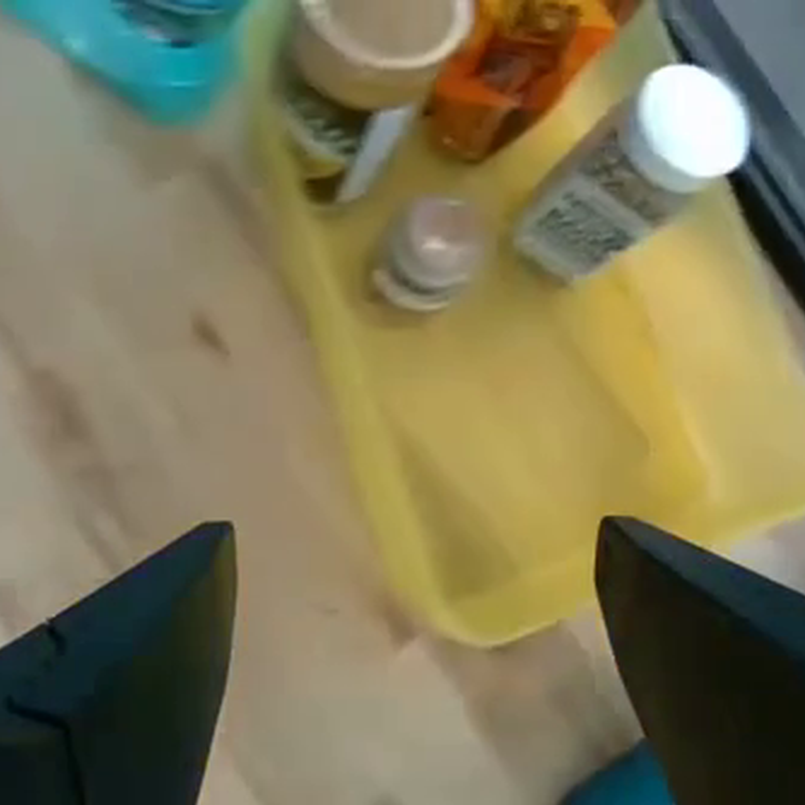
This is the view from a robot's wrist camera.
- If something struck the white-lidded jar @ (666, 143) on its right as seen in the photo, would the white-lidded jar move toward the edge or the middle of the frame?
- the middle
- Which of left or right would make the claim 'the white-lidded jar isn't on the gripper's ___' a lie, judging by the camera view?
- right
